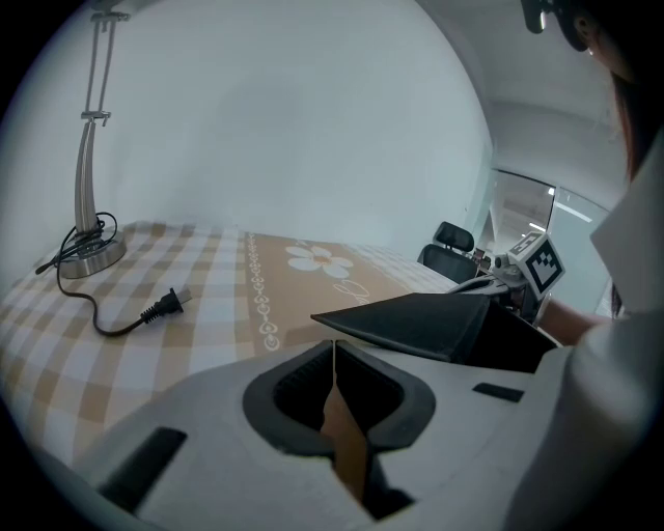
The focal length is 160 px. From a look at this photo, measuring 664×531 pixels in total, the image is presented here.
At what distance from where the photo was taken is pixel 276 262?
306 mm

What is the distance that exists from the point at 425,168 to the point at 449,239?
644 mm

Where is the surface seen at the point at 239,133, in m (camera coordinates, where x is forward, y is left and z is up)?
(0.289, 0.235, 0.333)

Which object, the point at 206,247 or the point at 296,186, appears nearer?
the point at 206,247

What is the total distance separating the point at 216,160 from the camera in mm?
293

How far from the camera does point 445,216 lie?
3.327ft

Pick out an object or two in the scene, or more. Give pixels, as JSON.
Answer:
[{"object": "box", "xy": [415, 323]}]

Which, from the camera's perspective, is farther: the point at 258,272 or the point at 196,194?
the point at 196,194

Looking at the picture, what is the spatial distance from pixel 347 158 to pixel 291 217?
10.90 inches

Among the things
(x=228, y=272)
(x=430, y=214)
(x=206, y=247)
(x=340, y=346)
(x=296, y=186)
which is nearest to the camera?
(x=340, y=346)

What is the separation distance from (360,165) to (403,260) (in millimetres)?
404

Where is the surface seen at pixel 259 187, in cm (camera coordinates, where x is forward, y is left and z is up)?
(38.1, 19.9, 21.3)

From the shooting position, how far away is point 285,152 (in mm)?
372

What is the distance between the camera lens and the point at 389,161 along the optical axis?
0.552 meters

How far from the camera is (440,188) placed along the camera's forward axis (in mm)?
827

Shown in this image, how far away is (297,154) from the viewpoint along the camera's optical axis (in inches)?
15.28

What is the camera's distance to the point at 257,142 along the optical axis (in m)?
0.324

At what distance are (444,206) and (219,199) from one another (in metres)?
1.288
